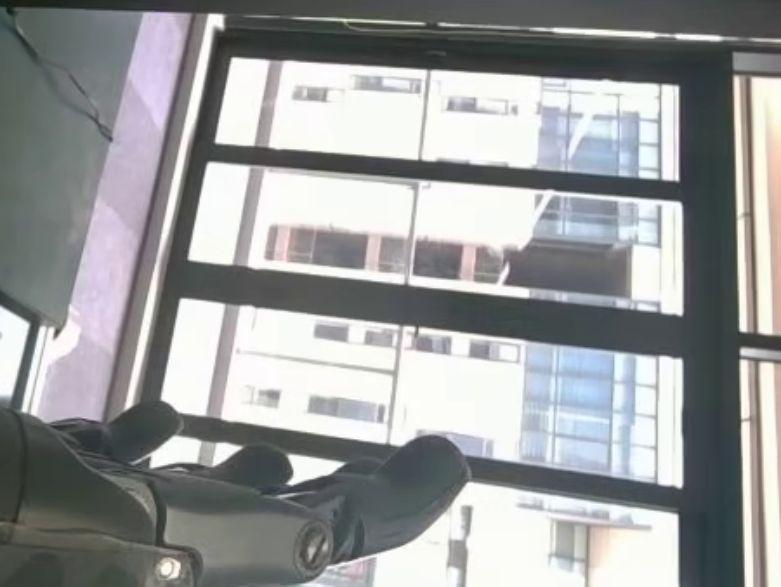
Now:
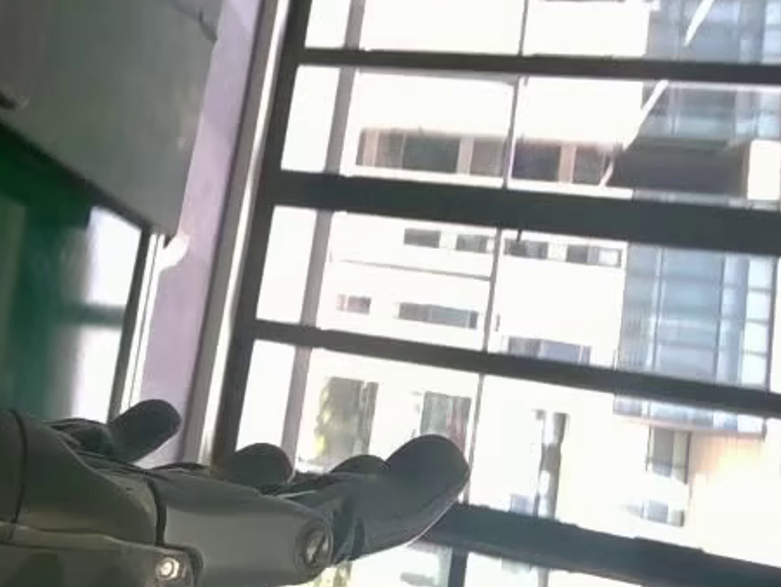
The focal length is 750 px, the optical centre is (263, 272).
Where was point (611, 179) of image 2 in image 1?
[508, 278]
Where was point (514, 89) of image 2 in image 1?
[414, 192]
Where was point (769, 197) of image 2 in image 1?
[651, 298]
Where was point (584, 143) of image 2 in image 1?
[481, 243]
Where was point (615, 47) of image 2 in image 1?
[508, 156]
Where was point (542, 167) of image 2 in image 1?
[445, 265]
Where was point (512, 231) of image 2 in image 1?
[411, 327]
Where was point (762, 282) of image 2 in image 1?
[648, 378]
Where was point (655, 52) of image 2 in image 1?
[544, 163]
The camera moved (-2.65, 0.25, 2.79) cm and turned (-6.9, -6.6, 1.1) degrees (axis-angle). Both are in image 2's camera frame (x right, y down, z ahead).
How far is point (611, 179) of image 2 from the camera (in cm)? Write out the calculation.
In image 1: (508, 278)
Lens distortion: small
Without the rotation = (508, 278) rotated by (6.9, 6.6, -1.1) degrees = (609, 180)
Disparity in x = 609 - 611 = -2 px, too small to triangulate
Estimated depth: about 286.1 cm
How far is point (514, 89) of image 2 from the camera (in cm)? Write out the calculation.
In image 1: (414, 192)
Lens distortion: small
Without the rotation = (414, 192) rotated by (6.9, 6.6, -1.1) degrees = (508, 91)
Disparity in x = 508 - 514 = -6 px, too small to triangulate
Estimated depth: about 305.7 cm
